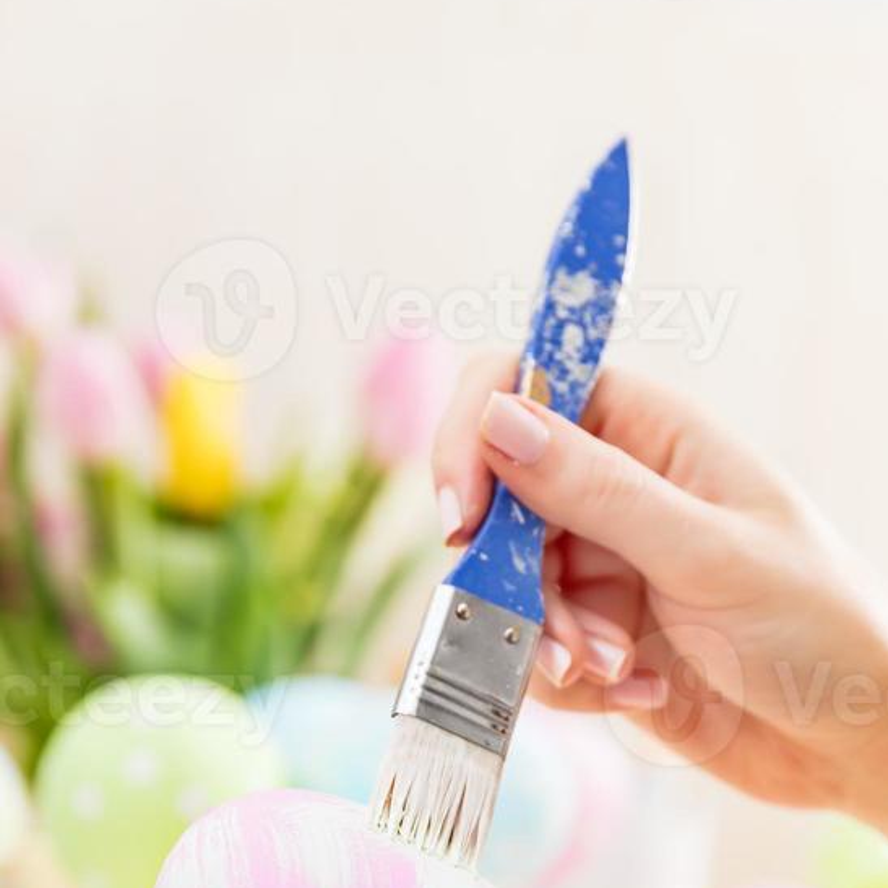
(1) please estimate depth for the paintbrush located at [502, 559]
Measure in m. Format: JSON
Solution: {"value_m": 0.678}
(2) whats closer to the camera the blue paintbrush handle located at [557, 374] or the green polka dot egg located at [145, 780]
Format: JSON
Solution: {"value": "blue paintbrush handle"}
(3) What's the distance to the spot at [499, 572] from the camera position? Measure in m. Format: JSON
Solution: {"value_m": 0.671}
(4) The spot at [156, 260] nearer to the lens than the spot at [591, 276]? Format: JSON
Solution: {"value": false}
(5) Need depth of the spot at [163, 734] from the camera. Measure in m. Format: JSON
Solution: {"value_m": 0.893}
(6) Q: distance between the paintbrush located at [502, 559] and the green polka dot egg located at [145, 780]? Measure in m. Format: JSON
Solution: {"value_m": 0.240}
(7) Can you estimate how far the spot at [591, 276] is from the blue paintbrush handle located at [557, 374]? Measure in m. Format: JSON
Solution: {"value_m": 0.031}
